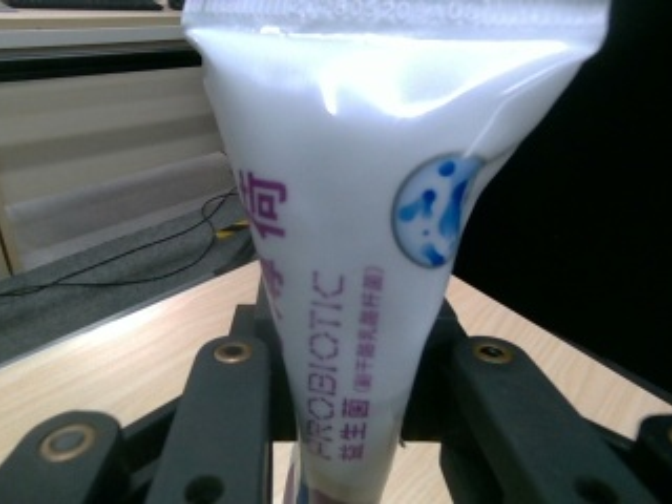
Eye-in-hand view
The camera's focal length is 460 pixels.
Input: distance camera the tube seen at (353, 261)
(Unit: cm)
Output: Around 5.7 cm
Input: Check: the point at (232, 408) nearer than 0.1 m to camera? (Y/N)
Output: Y
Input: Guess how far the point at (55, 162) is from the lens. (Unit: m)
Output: Around 1.229 m
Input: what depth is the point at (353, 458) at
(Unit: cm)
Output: Around 7.8 cm
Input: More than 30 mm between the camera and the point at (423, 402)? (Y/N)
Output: Y
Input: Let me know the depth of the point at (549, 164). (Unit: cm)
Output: Around 91.8 cm
